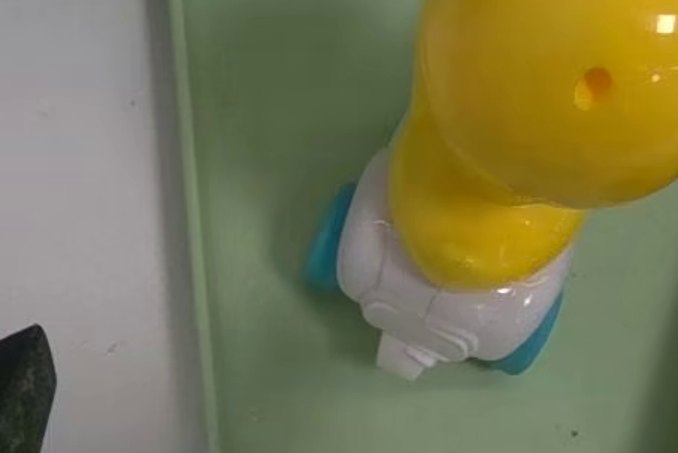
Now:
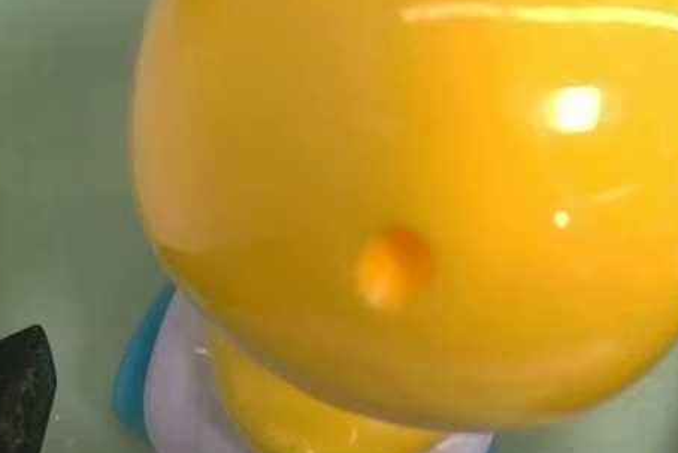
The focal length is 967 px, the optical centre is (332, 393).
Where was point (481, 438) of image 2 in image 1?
[562, 274]
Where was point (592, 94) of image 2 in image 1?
[672, 18]
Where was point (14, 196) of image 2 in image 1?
[216, 133]
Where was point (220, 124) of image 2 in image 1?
[500, 31]
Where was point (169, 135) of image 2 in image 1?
[468, 39]
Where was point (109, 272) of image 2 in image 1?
[285, 186]
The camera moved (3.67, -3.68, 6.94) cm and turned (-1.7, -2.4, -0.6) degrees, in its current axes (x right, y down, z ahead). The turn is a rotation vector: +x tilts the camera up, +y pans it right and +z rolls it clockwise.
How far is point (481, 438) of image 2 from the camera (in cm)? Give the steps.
Match in image 1: (562, 274)
Lens distortion: small
Corrected for the turn = (562, 274) rotated by (1.7, 2.4, 0.6) degrees = (608, 246)
Parallax in y = 246 - 438 = -192 px
Pixels from centre = 246 - 393 = -147 px
Depth = (focal length * move down - pixels from centre * move ahead) / parallax = (967 * (-3.68) - (-147) * 6.94) / (-192) = (-3558.56 - (-1020.18)) / (-192) = -2538.38 / (-192) = 13.2 cm
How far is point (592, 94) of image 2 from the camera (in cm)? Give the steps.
Match in image 1: (672, 18)
Lens distortion: small
Corrected for the turn = (672, 18) rotated by (1.7, 2.4, 0.6) degrees = (727, -18)
Parallax in x = 727 - 592 = 135 px
Pixels from centre = 727 - 332 = 395 px
Depth = (focal length * move right - pixels from centre * move ahead) / parallax = (967 * 3.67 - 395 * 6.94) / 135 = (3548.89 - 2741.3) / 135 = 807.59 / 135 = 6.0 cm
